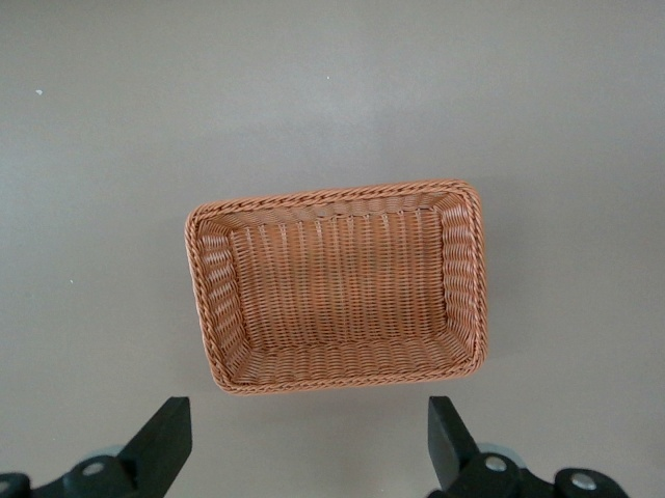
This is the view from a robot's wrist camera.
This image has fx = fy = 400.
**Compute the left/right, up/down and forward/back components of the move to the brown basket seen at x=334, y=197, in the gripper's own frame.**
right: 0.008 meters, up: 0.099 meters, forward: 0.303 meters

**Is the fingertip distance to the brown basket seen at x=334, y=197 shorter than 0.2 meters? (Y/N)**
N

